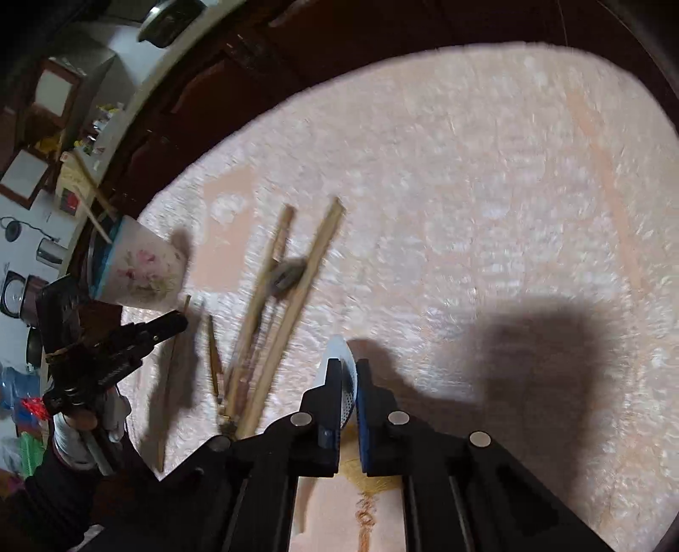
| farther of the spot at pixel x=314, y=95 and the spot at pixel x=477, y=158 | the spot at pixel x=314, y=95 |
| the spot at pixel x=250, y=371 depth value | 7.3in |
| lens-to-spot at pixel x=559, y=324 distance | 3.7in |
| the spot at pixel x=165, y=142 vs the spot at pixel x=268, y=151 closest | the spot at pixel x=268, y=151 |
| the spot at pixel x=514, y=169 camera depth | 4.5in |
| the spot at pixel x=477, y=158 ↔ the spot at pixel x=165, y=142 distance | 36.1in |
